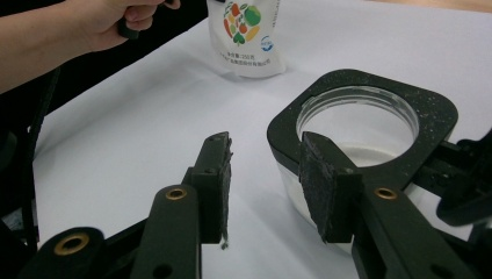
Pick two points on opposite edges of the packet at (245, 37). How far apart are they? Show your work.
Actual size: about 7.2 cm
Endpoints: (211, 41), (272, 35)
Apparent size = sqrt((272 - 211)^2 + (41 - 35)^2) = 61 px
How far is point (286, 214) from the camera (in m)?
0.191
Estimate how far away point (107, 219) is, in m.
0.236
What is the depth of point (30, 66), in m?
0.294
